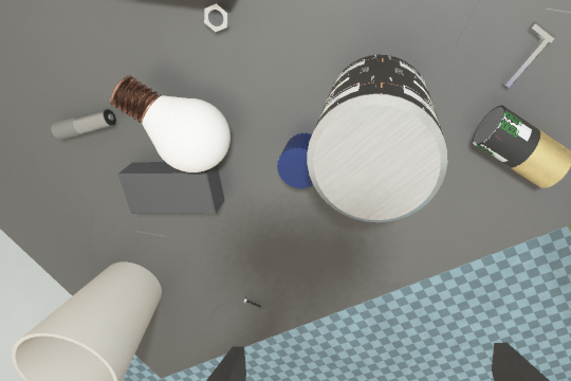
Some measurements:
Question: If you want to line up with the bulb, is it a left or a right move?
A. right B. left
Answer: B. left

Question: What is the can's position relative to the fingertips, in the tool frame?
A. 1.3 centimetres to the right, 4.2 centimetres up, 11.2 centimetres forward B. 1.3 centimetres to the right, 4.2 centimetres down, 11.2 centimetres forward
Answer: A. 1.3 centimetres to the right, 4.2 centimetres up, 11.2 centimetres forward

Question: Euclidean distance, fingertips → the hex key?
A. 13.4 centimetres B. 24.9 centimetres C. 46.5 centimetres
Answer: B. 24.9 centimetres

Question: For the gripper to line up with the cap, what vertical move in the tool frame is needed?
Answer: 1.3 centimetres up

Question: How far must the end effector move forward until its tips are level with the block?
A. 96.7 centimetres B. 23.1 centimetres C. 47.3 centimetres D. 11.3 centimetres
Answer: B. 23.1 centimetres

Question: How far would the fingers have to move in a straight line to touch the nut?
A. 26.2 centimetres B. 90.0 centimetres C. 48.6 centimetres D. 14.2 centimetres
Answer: A. 26.2 centimetres

